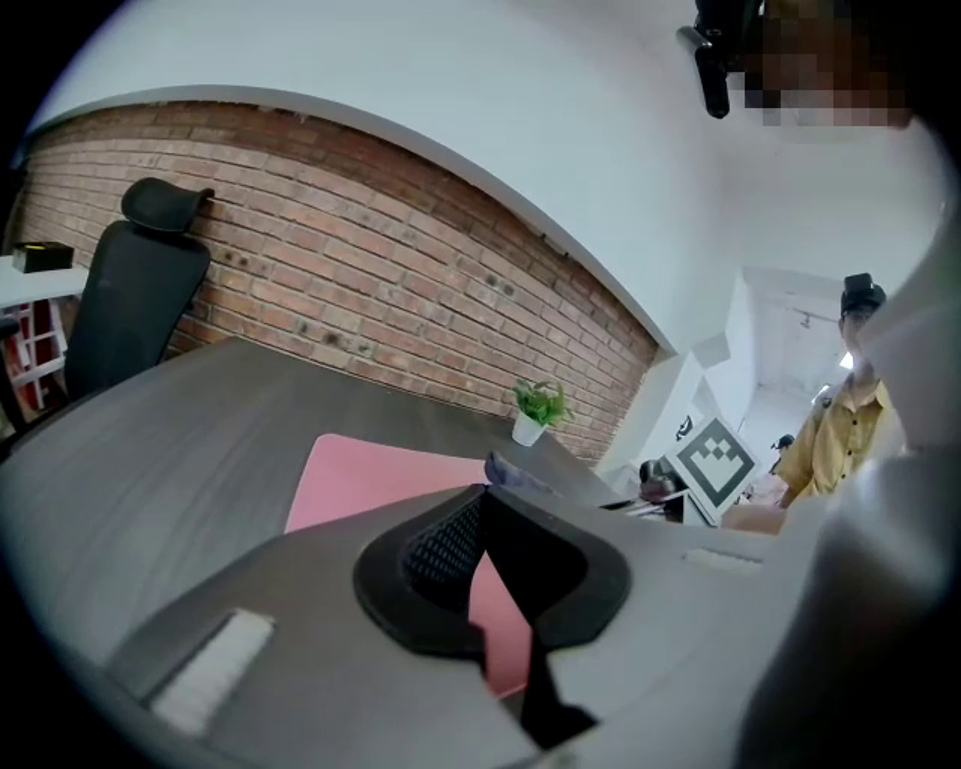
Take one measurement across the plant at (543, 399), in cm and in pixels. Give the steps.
True size ≈ 14.8 cm
Edge pixels: (520, 407), (563, 394)
Size in pixels = √((563 − 520)² + (407 − 394)²) = 45 px
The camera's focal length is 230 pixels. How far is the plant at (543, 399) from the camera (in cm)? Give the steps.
Depth = focal length × true size / size in pixels = 230 × 14.8 / 45 = 75.6 cm
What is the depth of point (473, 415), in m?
0.793
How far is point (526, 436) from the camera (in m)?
0.718
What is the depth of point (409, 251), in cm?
59.7
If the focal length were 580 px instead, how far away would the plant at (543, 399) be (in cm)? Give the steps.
Depth = focal length × true size / size in pixels = 580 × 14.8 / 45 = 190.8 cm
